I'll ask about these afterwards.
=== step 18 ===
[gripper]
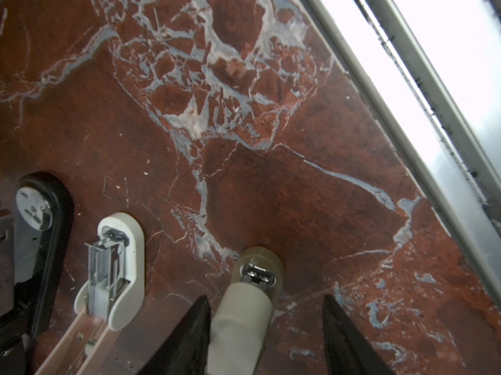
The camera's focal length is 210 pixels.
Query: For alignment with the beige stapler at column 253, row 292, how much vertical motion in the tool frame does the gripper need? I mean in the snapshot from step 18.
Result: up 1.1 centimeters
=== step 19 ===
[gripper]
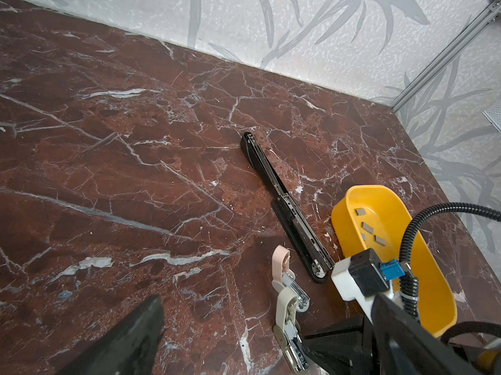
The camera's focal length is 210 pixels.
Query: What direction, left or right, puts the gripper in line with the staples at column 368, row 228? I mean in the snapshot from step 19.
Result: right
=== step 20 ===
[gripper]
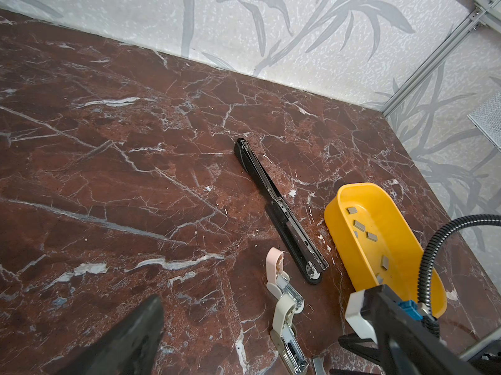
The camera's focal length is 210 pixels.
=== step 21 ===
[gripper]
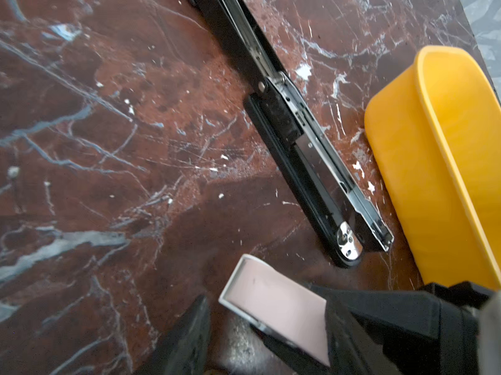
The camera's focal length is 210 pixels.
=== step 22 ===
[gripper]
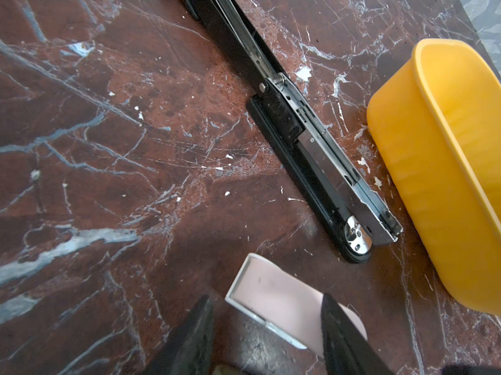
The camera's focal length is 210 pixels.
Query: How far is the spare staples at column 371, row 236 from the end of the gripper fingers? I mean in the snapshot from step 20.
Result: about 43.7 centimeters
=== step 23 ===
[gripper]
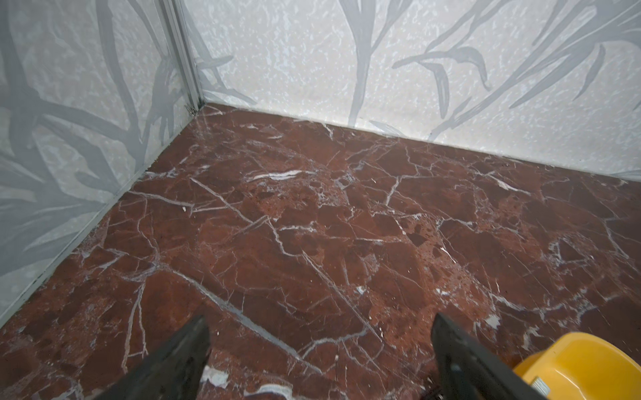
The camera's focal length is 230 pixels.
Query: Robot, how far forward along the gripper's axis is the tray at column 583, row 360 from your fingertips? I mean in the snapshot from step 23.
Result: about 7.8 centimeters
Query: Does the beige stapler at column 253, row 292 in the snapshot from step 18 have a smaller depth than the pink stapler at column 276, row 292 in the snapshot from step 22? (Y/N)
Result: Y
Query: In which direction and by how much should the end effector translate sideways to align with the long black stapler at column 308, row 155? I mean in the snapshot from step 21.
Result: right 3.2 centimeters
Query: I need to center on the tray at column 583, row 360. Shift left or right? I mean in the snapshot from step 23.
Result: right
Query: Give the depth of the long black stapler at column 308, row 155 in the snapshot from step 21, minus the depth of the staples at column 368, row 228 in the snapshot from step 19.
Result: -29.7 centimeters
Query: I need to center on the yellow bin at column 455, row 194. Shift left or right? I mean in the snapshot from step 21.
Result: right
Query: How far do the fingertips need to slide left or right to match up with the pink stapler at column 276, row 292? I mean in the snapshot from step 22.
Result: right 0.6 centimeters
